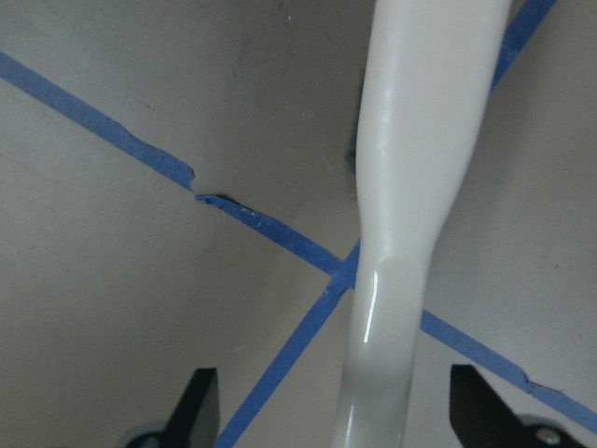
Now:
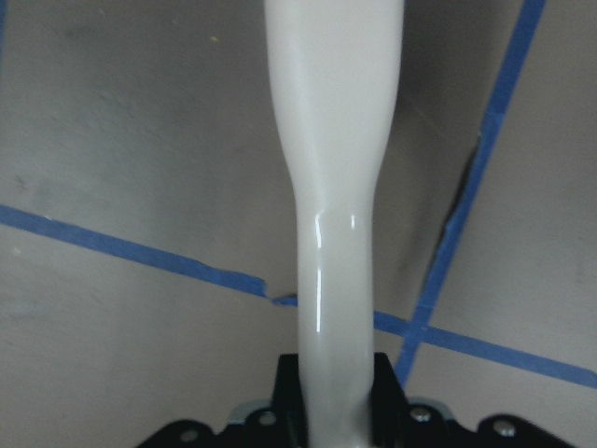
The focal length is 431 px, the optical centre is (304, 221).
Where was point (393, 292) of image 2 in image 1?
[333, 223]
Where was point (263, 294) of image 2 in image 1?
[188, 185]
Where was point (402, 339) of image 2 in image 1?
[329, 279]
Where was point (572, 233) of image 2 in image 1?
[545, 211]
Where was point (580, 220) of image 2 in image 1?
[559, 199]
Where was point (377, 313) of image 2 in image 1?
[309, 242]
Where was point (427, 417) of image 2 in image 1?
on the gripper
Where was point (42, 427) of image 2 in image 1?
out of view
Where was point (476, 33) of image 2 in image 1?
out of view
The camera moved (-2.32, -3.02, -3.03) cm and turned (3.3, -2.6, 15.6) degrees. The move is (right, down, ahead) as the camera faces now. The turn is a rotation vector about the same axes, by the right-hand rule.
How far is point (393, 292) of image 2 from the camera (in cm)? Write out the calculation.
In image 1: (333, 223)
Lens distortion: small
With the camera's turn undone = (333, 223) rotated by (-3.3, 2.6, -15.6) degrees = (355, 237)
Shift in y = 237 - 292 = -55 px
Pixels from centre = 237 - 221 = 16 px
Depth = (focal length * move down - pixels from centre * move ahead) / shift = (431 * (-3.02) - 16 * (-3.03)) / (-55) = (-1301.62 - (-48.48)) / (-55) = -1253.14 / (-55) = 22.8 cm
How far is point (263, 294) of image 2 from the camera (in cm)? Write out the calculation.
In image 1: (188, 185)
Lens distortion: small
With the camera's turn undone = (188, 185) rotated by (-3.3, 2.6, -15.6) degrees = (207, 239)
Shift in x = 207 - 263 = -56 px
Pixels from centre = 207 - 304 = -97 px
Depth = (focal length * move right - pixels from centre * move ahead) / shift = (431 * (-2.32) - (-97) * (-3.03)) / (-56) = (-999.92 - 293.91) / (-56) = -1293.83 / (-56) = 23.1 cm
